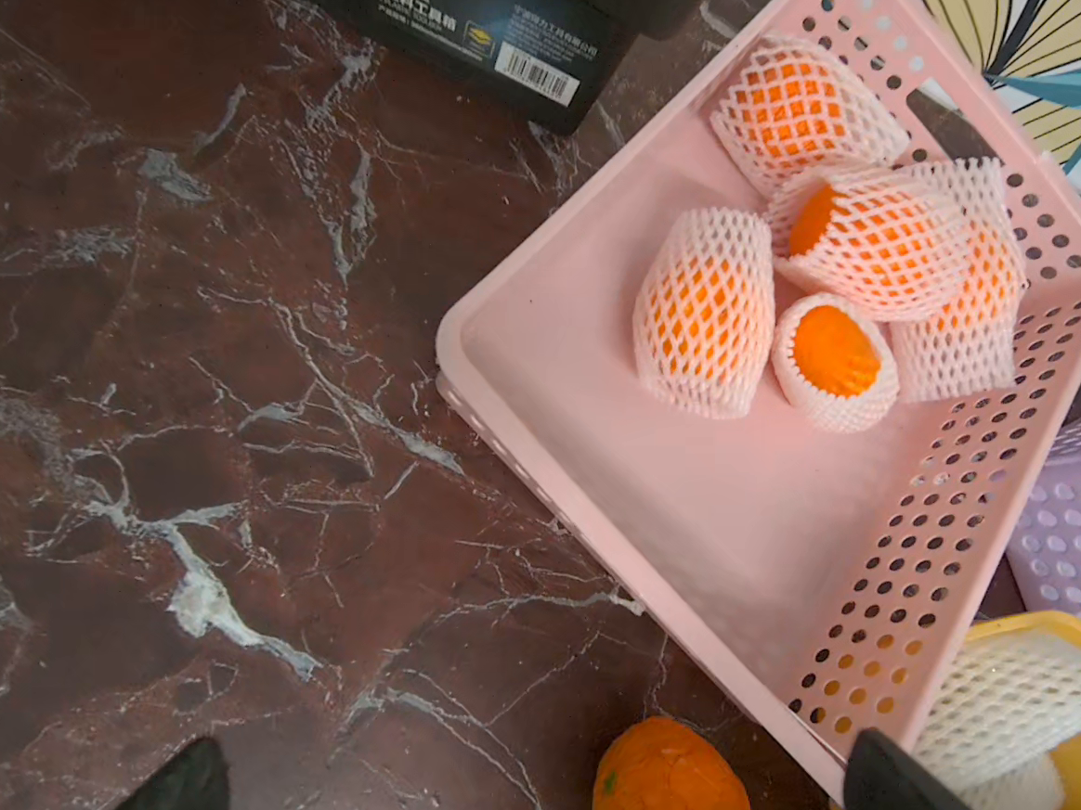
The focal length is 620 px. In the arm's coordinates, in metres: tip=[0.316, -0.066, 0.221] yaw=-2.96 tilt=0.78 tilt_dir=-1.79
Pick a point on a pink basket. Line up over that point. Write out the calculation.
Pink basket: pixel (806, 549)
Where the gripper would land: (371, 631)
Gap right in the picture ~ 0.240 m
Gap up in the picture ~ 0.034 m
Picture right, in the arm's axes = (cos(yaw), sin(yaw)) = (cos(-2.96), sin(-2.96)) = (-0.984, -0.181)
Picture up, in the arm's axes = (-sin(yaw), cos(yaw)) = (0.181, -0.984)
Move = gap right * picture right + gap up * picture up = 0.240 * (-0.984, -0.181) + 0.034 * (0.181, -0.984) = (-0.230, -0.077) m
New position = tip + move = (0.316, -0.066) + (-0.230, -0.077) = (0.086, -0.143) m
Length of the move = sqrt((-0.230)**2 + (-0.077)**2) = 0.243 m
Lined up before moving (within 0.02 m)? 0.243 >= 0.02, so no
